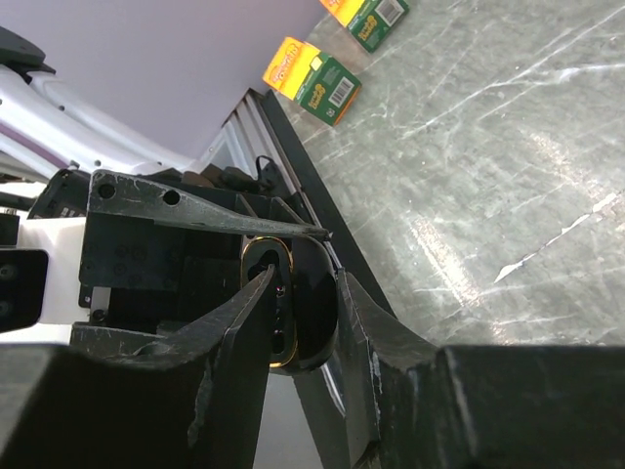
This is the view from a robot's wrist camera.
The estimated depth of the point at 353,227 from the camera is 46.7 centimeters.
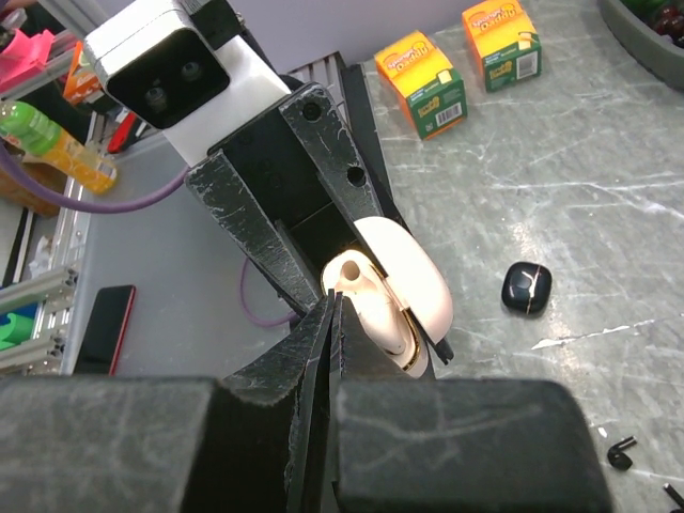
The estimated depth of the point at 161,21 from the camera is 15.3 centimeters.
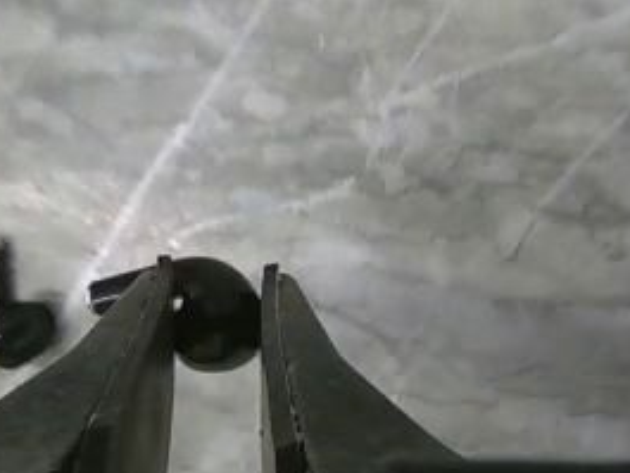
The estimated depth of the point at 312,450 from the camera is 8.0 centimeters.
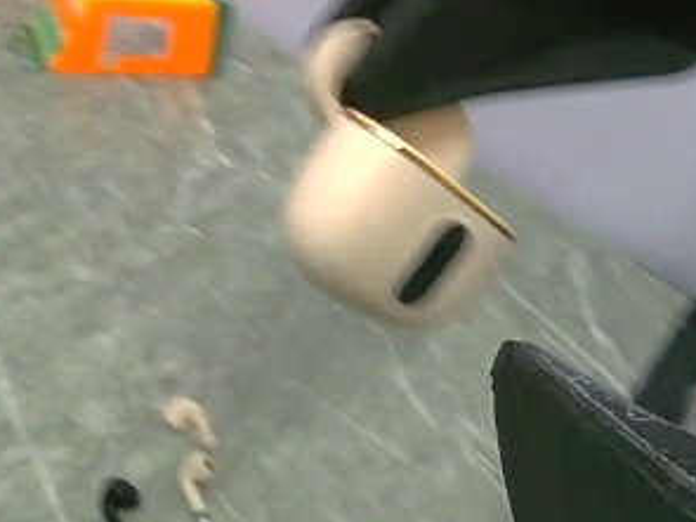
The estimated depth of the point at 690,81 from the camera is 70.0 centimeters.
